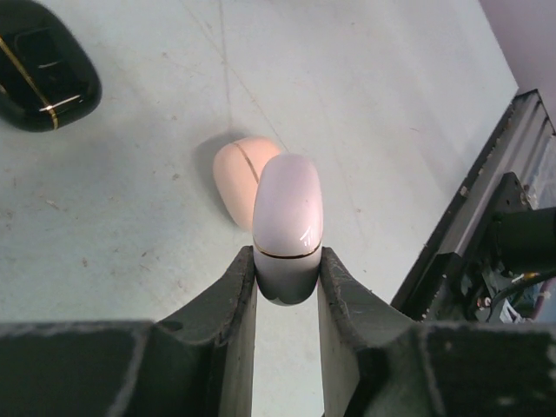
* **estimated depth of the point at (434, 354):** 0.03 m
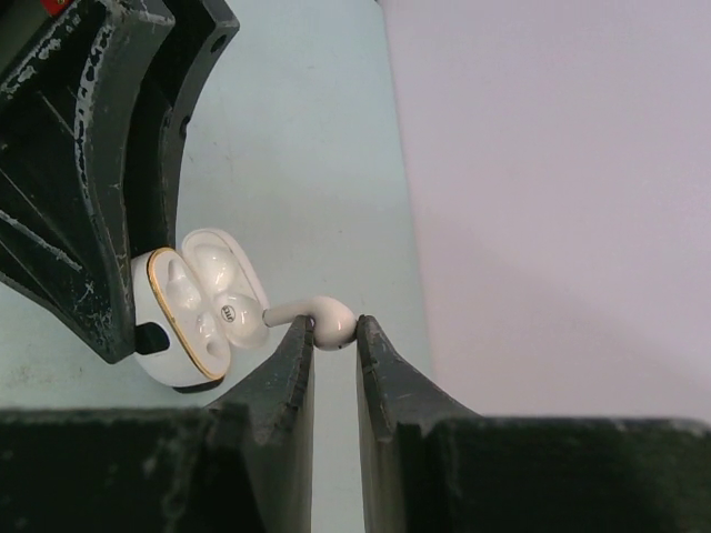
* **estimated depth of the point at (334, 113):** 0.67 m
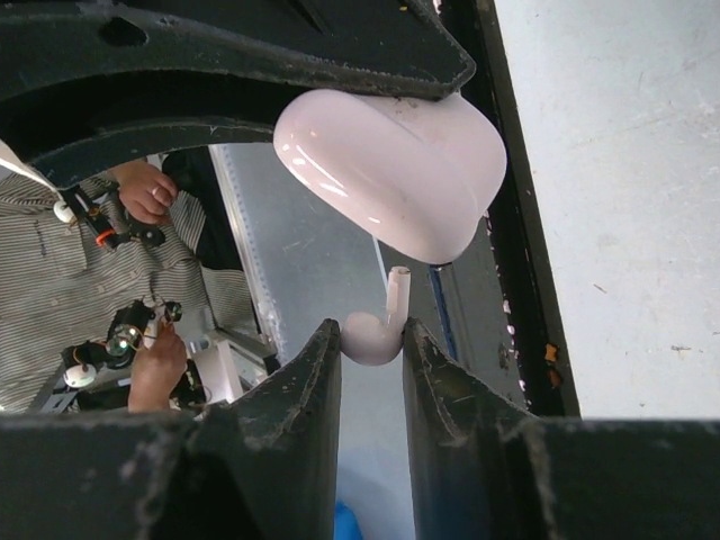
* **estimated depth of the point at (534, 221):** 0.25 m
